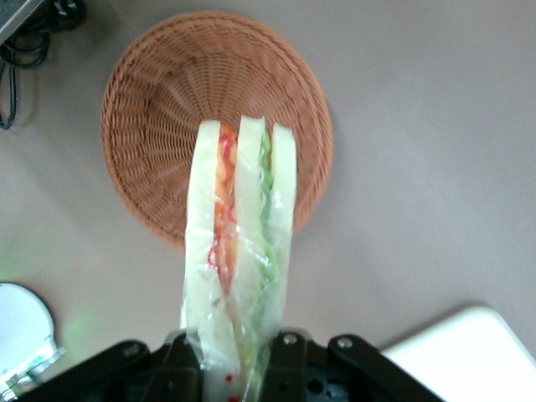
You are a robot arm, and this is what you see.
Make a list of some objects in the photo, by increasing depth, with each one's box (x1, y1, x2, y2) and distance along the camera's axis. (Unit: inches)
- brown wicker basket: [101, 12, 332, 249], 16.2 in
- white rectangular object: [383, 307, 536, 402], 18.1 in
- round white object: [0, 283, 55, 379], 22.4 in

